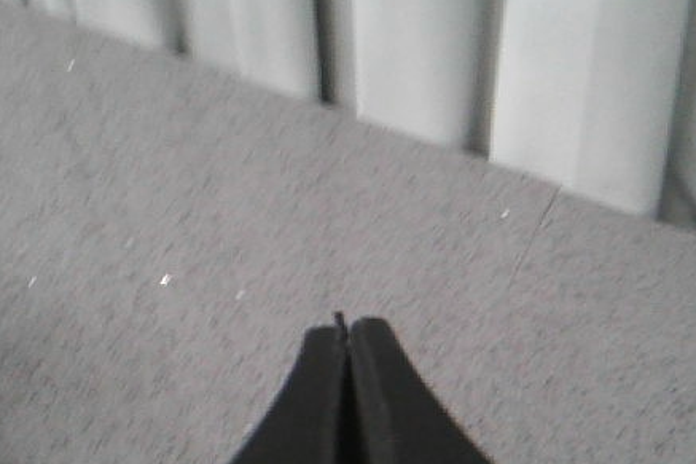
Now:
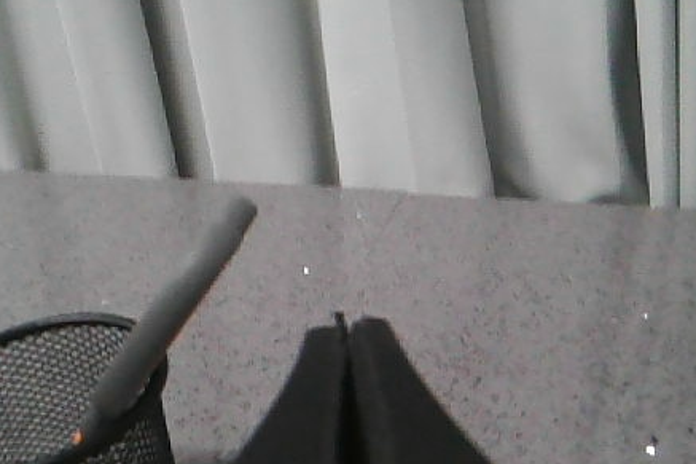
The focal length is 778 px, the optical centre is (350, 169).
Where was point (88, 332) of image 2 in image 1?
out of view
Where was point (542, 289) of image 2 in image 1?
[689, 387]
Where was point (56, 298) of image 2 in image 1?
[195, 266]
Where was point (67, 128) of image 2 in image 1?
[212, 12]
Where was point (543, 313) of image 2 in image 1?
[685, 425]
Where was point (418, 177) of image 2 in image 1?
[578, 177]
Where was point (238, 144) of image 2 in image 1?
[388, 85]
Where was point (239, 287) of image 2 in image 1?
[372, 297]
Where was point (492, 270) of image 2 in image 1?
[640, 340]
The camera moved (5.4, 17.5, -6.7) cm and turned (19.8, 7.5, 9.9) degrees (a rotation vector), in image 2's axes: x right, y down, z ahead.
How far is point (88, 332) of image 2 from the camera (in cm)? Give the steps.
In image 1: out of view, so can't triangulate
Depth by eye ≈ 31.6 cm
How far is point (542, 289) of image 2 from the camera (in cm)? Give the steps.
In image 1: (689, 387)
Lens distortion: small
Without the rotation = (689, 387) rotated by (-19.8, -7.5, -9.9) degrees = (676, 634)
Parallax in y = 634 - 289 = 345 px
Pixels from centre = 634 - 169 = 465 px
Depth = (focal length · move down - pixels from centre · move ahead) / parallax = (778 · 17.5 - 465 · (-6.7)) / 345 = (13615 - (-3115.5)) / 345 = 16730.5 / 345 = 48.5 cm
